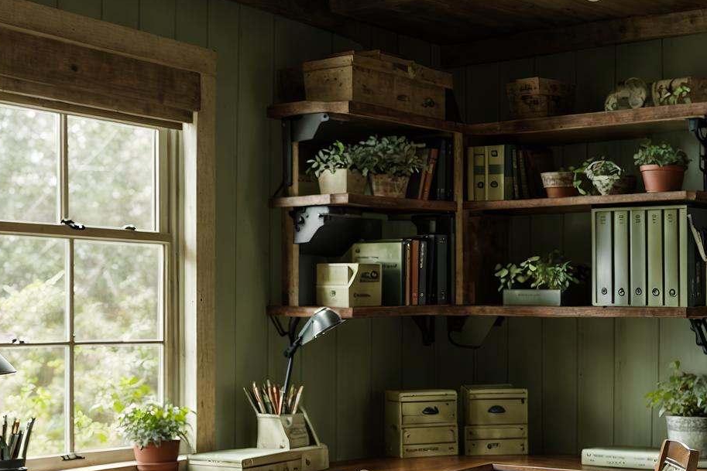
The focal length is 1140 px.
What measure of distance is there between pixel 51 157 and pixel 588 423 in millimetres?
2442

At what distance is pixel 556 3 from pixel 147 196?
1734mm

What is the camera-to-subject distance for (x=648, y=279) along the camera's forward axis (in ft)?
13.5

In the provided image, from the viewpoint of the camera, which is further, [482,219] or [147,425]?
[482,219]

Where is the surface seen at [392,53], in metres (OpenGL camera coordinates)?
(0.17, 0.78, -4.90)

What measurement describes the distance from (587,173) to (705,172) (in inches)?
17.1

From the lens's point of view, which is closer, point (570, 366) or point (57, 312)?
point (57, 312)

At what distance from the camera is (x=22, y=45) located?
3.39m

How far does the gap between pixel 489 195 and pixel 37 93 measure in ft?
6.03

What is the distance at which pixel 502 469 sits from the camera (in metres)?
4.27

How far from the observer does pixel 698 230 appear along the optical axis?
4057mm

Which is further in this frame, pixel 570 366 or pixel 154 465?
pixel 570 366

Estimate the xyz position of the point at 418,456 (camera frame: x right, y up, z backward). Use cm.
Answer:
(26, -88, -449)

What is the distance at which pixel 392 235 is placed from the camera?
4802mm

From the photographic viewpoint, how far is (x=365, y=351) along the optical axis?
184 inches

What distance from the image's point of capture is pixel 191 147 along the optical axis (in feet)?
12.9

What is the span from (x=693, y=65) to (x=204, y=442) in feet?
7.86

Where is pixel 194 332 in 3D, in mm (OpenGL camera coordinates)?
(-541, -333, -3899)

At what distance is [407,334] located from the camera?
4910 mm

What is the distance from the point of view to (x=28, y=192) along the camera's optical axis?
3529 millimetres

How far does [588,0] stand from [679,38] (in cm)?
53
